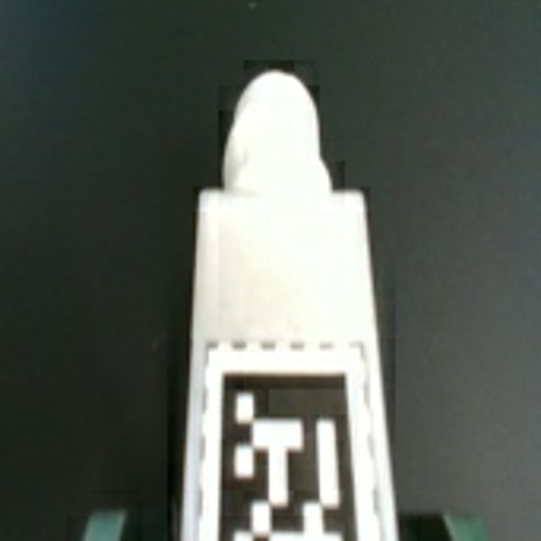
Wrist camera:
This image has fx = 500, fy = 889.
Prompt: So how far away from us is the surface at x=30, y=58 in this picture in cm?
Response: 16.7 cm.

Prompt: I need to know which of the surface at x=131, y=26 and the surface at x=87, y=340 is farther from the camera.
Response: The surface at x=131, y=26.

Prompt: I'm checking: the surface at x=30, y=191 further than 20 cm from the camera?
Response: No.

